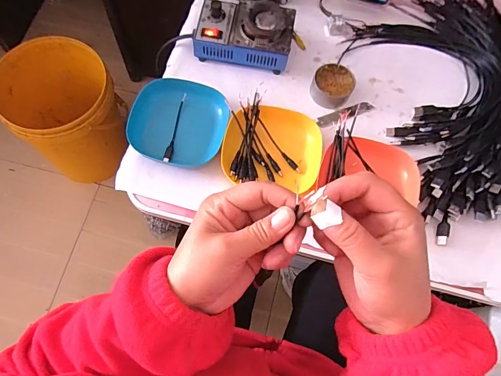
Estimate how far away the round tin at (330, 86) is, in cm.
54.3
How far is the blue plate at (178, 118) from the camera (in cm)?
51.0
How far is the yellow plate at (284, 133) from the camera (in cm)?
50.8
